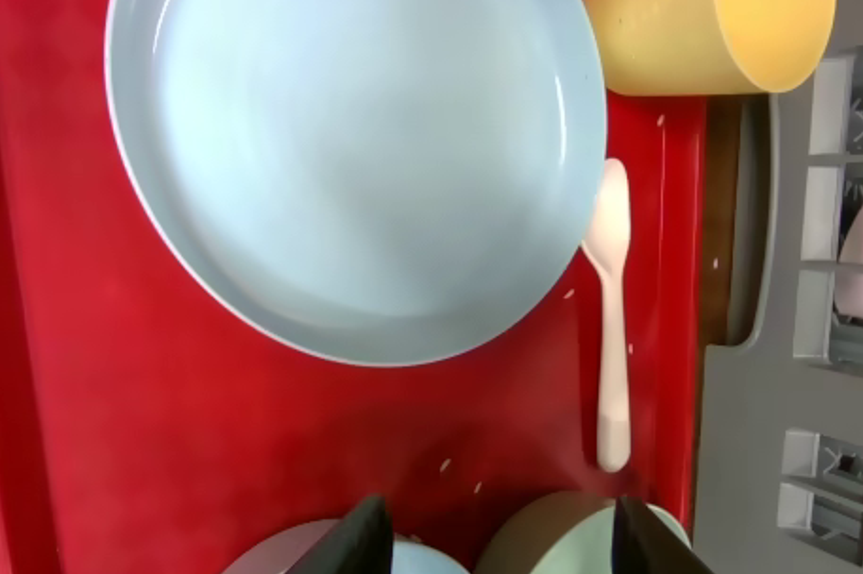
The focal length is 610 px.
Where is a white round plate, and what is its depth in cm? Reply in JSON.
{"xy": [357, 148], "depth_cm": 22.8}
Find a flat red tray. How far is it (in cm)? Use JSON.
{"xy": [34, 384], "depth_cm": 18.6}
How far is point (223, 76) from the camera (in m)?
0.200
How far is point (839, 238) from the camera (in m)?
0.302
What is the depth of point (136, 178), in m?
0.177
